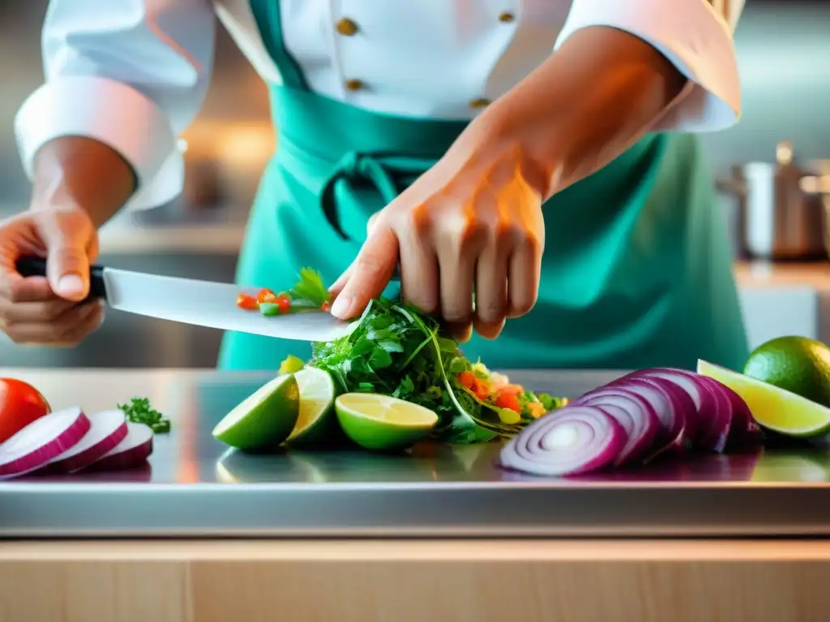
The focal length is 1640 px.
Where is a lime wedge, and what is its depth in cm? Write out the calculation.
Location: (382, 420)
Edges: (337, 413), (434, 426)
Apparent size = √((434 − 337)² + (426 − 413)²) = 98 px
True size ≈ 5.9 cm
Distance from the camera = focal length × true size ÷ apparent size = 1640 × 5.9 ÷ 98 = 98.7 cm
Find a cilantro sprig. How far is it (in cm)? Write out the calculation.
Location: (145, 415)
Edges: (118, 404), (169, 428)
Apparent size = √((169 − 118)² + (428 − 404)²) = 56 px
True size ≈ 3.7 cm
Distance from the camera = focal length × true size ÷ apparent size = 1640 × 3.7 ÷ 56 = 108.4 cm
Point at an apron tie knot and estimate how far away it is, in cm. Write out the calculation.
Location: (370, 174)
Edges: (320, 198), (433, 159)
Apparent size = √((433 − 320)² + (198 − 159)²) = 120 px
True size ≈ 9.9 cm
Distance from the camera = focal length × true size ÷ apparent size = 1640 × 9.9 ÷ 120 = 135.3 cm
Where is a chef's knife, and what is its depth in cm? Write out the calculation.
Location: (196, 304)
Edges: (16, 265), (350, 332)
Apparent size = √((350 − 16)² + (332 − 265)²) = 341 px
True size ≈ 23.6 cm
Distance from the camera = focal length × true size ÷ apparent size = 1640 × 23.6 ÷ 341 = 113.5 cm
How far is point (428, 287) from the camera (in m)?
1.018
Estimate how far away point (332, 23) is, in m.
1.310
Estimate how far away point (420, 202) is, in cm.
101.0
